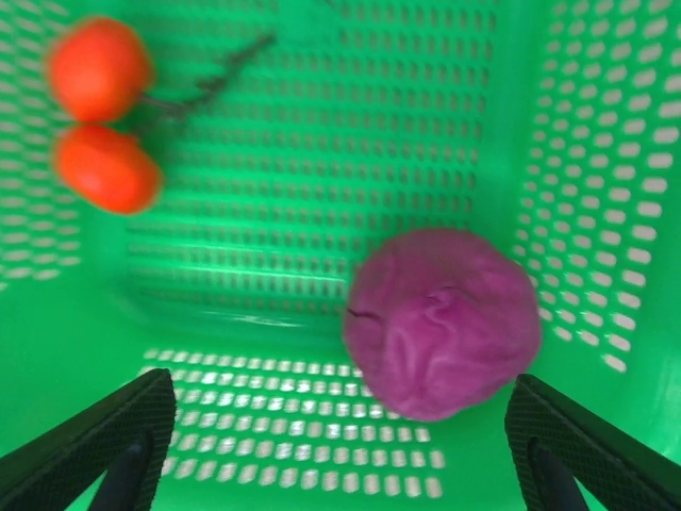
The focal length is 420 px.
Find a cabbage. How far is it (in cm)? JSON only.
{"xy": [443, 322], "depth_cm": 14.3}
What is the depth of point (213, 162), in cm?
20.1
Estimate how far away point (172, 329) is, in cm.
21.7
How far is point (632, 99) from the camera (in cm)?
13.4
